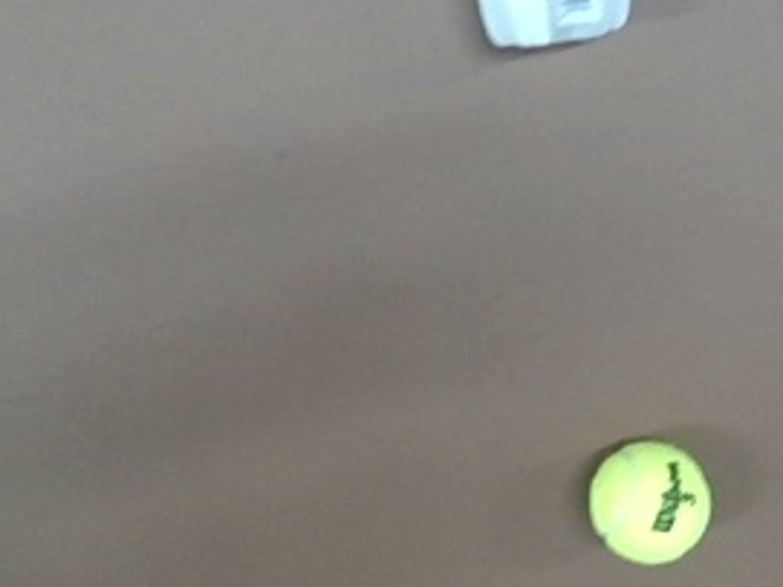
The width of the tennis ball at (654, 504) is 67mm.
